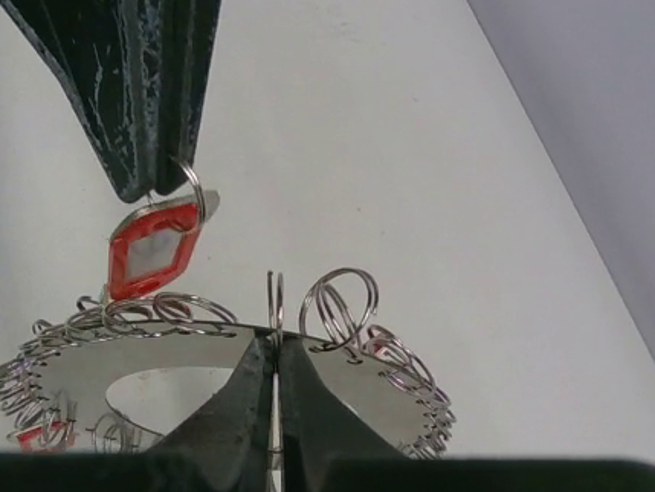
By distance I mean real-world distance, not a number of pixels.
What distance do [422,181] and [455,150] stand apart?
2.75 inches

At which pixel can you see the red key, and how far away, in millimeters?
[151, 249], 136 millimeters

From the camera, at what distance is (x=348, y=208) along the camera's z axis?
0.474 m

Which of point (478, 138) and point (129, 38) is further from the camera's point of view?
point (478, 138)

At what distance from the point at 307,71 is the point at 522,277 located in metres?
0.267

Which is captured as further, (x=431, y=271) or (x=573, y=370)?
(x=573, y=370)

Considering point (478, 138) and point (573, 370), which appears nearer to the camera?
point (573, 370)

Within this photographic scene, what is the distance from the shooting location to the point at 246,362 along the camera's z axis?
0.397ft

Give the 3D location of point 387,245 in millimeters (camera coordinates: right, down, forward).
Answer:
(47, 0, 479)

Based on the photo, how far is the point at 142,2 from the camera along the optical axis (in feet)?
0.320

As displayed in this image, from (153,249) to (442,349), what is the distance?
14.07 inches

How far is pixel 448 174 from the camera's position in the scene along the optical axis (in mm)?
563

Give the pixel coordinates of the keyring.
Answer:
(277, 304)

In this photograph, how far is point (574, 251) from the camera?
61.7cm

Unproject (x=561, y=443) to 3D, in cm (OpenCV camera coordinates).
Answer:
(18.8, 16.0, 48.4)

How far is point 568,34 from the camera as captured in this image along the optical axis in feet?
2.205

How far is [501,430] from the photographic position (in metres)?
0.456

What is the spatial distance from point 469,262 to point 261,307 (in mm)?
215

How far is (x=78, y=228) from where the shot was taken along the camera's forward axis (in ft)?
1.135
